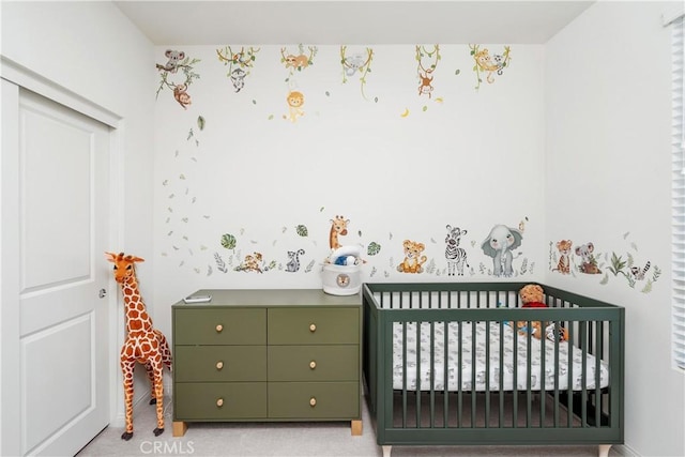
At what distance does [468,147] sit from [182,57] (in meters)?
2.11

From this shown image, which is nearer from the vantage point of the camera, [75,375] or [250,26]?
[75,375]

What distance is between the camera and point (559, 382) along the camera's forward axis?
2.04m

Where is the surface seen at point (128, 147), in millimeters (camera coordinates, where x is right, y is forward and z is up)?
(-1312, 2465, 500)

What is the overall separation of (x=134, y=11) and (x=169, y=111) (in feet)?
2.12

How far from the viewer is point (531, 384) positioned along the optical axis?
6.60 ft

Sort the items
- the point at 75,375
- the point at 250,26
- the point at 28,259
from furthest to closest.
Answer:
the point at 250,26
the point at 75,375
the point at 28,259

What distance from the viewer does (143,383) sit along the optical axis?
2697 mm

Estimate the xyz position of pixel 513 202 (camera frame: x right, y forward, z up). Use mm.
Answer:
(1216, 2857, 183)

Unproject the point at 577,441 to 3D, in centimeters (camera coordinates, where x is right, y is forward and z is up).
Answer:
(118, 201, -107)

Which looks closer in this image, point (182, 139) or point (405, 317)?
point (405, 317)

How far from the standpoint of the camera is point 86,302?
85.0 inches

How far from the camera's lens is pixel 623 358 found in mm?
1978

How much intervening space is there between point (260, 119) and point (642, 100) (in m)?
2.23

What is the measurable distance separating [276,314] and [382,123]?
59.0 inches

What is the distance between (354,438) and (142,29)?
111 inches

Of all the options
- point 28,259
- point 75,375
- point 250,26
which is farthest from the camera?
point 250,26

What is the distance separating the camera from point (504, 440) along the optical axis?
2.00 meters

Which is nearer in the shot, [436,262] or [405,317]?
[405,317]

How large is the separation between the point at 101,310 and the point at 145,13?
5.79 ft

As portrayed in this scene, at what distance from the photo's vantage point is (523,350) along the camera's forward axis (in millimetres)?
2273

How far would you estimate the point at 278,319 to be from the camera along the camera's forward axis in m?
2.27

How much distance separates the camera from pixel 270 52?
9.23 ft
